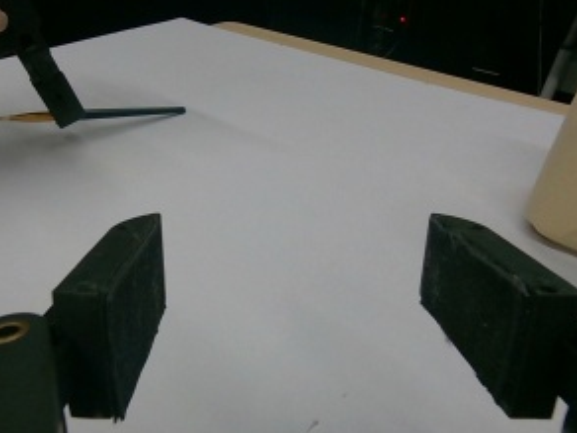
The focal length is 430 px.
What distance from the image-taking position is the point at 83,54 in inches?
19.87

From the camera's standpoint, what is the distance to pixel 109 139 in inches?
13.52

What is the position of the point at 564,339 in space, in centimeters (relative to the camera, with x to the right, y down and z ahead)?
(4.4, 1.9, 7.1)

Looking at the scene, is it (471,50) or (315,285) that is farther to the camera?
(471,50)

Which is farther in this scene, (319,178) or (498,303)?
(319,178)

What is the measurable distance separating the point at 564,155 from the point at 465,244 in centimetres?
18.7

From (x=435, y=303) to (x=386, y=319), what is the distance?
0.12 meters

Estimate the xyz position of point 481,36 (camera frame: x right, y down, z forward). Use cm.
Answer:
(80.3, -75.4, 184.8)

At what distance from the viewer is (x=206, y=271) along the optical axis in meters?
0.23

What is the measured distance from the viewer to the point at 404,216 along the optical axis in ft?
0.92

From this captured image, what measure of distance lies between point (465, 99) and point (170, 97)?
28.8cm

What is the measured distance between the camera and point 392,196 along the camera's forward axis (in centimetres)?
29.8

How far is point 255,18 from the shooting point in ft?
5.21

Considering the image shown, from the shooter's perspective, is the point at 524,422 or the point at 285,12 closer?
the point at 524,422

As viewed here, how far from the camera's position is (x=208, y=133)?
35.9cm

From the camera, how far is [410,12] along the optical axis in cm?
194.9

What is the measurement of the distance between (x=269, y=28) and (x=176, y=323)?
163.4cm
